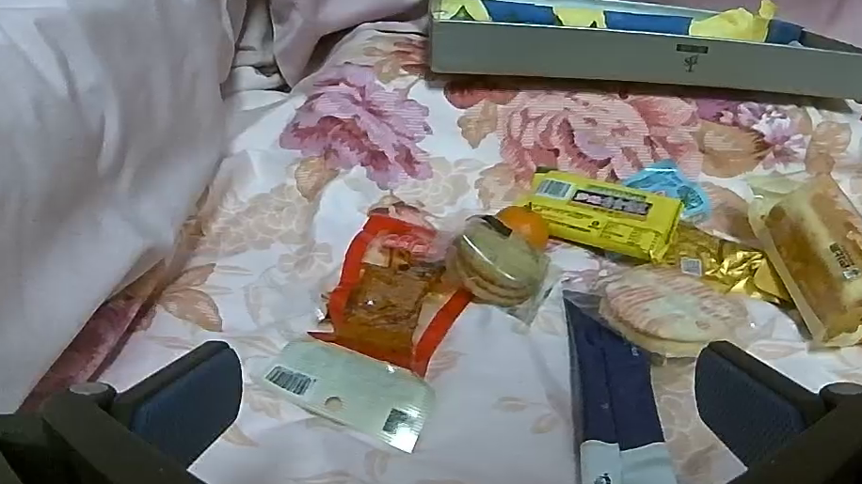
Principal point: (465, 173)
Relative to the camera, where is the yellow packet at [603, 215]? Axes are x right, y down, z forward; units are mm. Answer: 85, 22, 438
If the camera's axes are x right, y down, z forward, what are the coordinates of the round pale pastry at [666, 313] relative to the camera, in mm? Answer: 100, 67, 340
